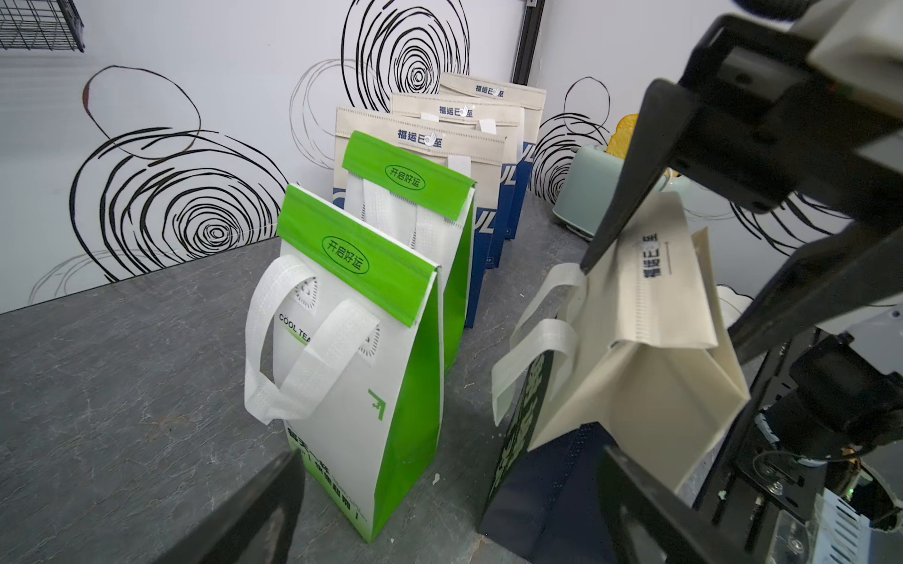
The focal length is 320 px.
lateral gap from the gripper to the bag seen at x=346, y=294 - Left: 0.06 metres.
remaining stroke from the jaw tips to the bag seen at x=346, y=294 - 0.10 metres.
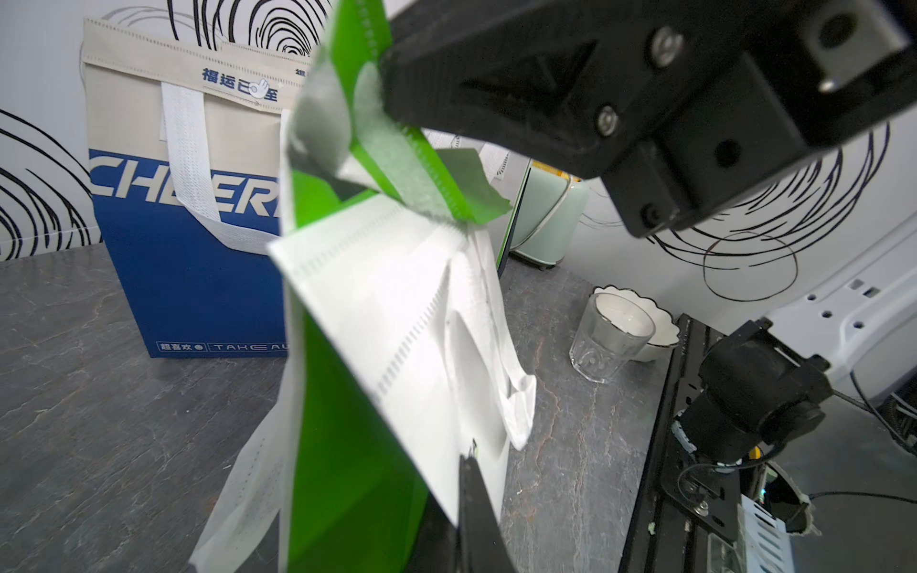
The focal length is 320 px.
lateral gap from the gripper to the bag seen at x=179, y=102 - Left: 0.21 metres.
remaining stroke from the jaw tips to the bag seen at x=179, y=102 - 0.21 metres.
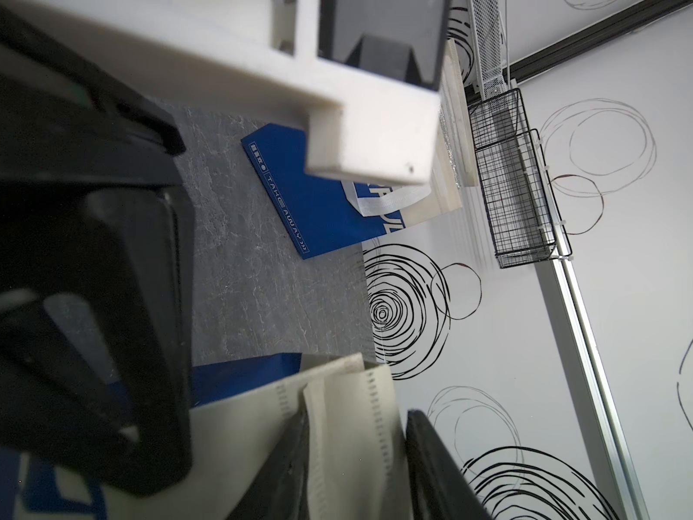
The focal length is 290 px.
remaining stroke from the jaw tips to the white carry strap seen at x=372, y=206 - 0.33 metres.
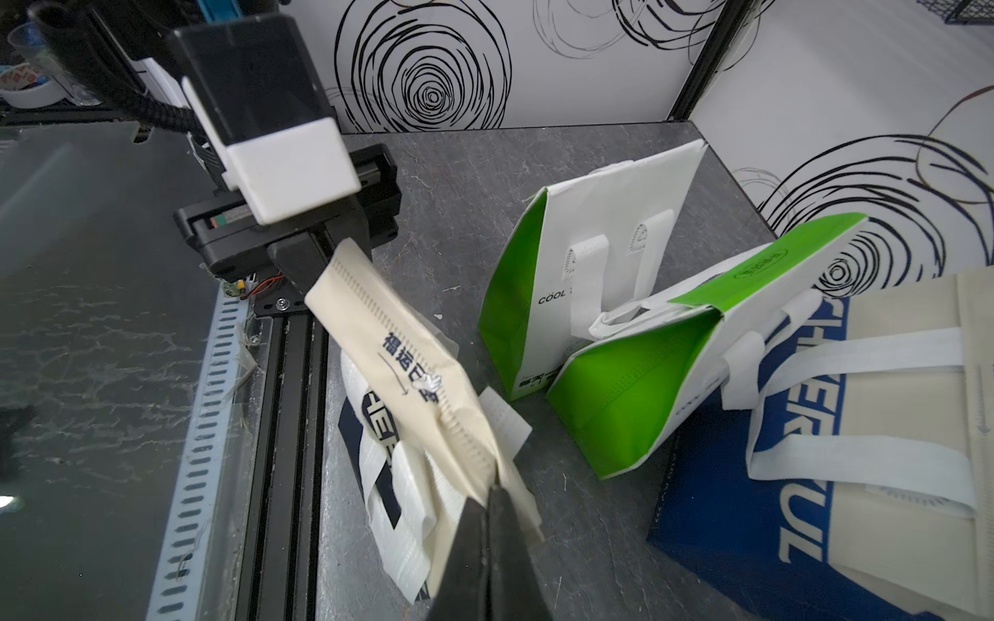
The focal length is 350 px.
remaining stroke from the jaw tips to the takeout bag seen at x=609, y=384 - 0.17 metres.
